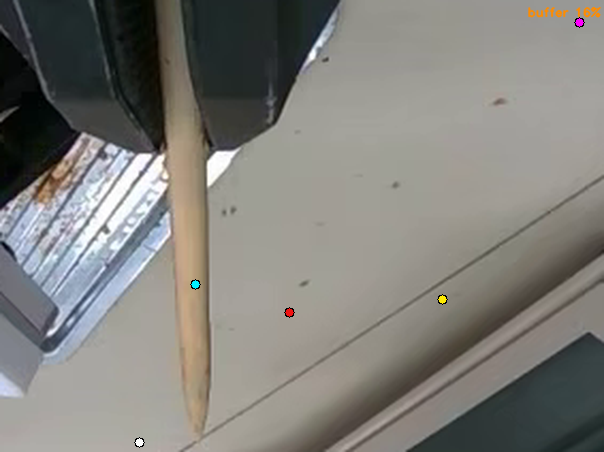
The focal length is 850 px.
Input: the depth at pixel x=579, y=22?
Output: The range from the camera to pixel x=579, y=22 is 310 mm.
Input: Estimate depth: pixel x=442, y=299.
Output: The image puts pixel x=442, y=299 at a depth of 416 mm.
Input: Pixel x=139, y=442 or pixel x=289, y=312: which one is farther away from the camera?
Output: Of pixel x=139, y=442 and pixel x=289, y=312, the more remote from the camera is pixel x=139, y=442.
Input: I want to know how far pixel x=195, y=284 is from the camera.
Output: The depth of pixel x=195, y=284 is 123 mm.
